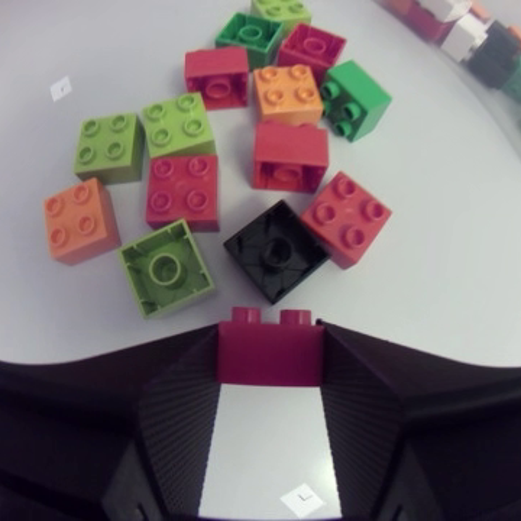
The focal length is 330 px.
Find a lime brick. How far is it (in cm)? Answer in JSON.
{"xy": [168, 268], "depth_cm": 13.7}
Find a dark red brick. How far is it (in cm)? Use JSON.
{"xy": [271, 345], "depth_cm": 9.3}
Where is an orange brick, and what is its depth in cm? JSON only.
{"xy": [81, 222], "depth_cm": 13.1}
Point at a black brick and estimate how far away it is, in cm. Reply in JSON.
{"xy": [277, 251], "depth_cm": 13.7}
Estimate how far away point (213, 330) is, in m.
0.09
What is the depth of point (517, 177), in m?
0.18
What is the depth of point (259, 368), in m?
0.09
